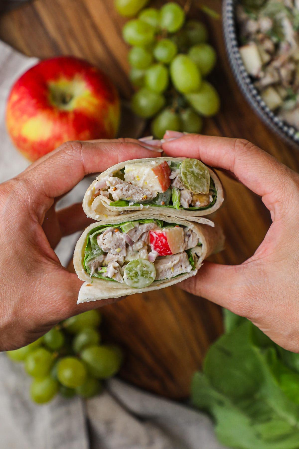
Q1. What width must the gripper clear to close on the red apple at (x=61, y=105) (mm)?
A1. 80

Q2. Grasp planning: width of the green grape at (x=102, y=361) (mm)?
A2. 25

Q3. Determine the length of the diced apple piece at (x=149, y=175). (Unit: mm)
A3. 25

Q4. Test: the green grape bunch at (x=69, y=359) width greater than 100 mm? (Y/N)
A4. N

